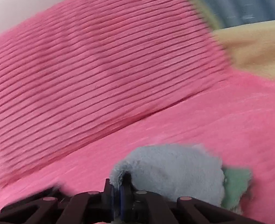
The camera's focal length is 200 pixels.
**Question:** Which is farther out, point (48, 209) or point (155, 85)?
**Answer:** point (155, 85)

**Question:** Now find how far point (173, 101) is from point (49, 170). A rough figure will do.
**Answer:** ~386 mm

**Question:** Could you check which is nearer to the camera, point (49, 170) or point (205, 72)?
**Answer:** point (49, 170)

